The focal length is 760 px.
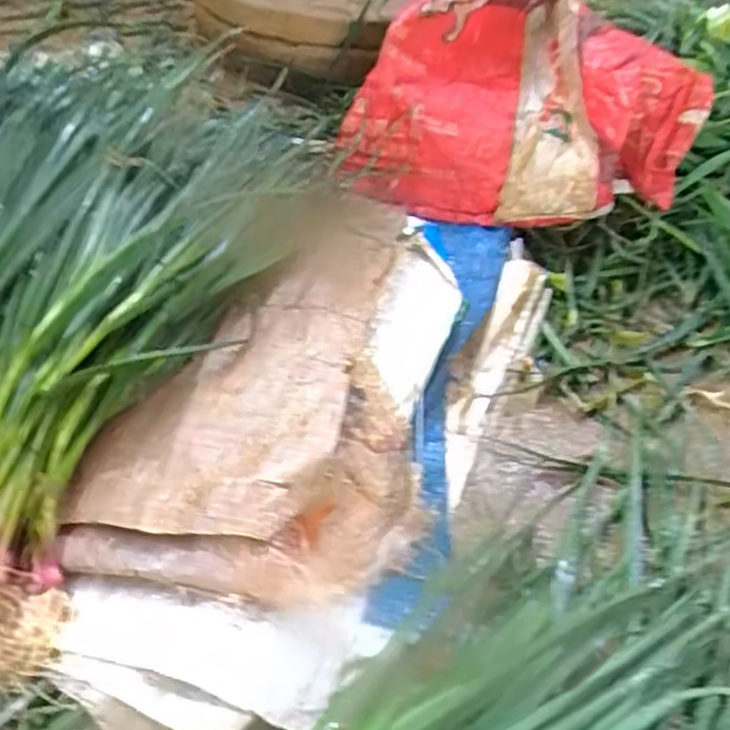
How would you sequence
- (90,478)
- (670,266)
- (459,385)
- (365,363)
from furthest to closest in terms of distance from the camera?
(670,266) → (459,385) → (365,363) → (90,478)

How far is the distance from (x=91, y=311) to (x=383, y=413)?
255mm

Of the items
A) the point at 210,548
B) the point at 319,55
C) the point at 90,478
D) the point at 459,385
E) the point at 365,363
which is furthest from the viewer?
the point at 319,55

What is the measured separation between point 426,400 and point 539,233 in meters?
0.289

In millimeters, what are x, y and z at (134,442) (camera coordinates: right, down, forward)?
(-190, 64, 634)

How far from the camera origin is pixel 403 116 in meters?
0.864

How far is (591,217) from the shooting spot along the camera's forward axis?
33.01 inches

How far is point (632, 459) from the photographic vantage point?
0.700m

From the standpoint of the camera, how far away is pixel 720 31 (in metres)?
0.797

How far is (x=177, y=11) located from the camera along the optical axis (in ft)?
4.290

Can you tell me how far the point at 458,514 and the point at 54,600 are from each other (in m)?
0.326

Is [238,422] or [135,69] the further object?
[135,69]

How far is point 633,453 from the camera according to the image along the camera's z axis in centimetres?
70.6

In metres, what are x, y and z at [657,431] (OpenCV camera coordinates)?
(0.279, 0.063, 0.724)

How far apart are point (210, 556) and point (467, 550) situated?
0.215 m

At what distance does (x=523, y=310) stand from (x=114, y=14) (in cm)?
101.6

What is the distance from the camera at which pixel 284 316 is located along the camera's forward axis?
2.357ft

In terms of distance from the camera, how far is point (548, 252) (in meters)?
0.856

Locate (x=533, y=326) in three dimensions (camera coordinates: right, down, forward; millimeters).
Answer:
(180, -41, 806)

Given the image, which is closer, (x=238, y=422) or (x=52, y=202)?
(x=238, y=422)

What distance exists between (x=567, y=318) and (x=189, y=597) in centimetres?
48.4

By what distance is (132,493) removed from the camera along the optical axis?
1.935 ft

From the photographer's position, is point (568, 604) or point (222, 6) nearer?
point (568, 604)
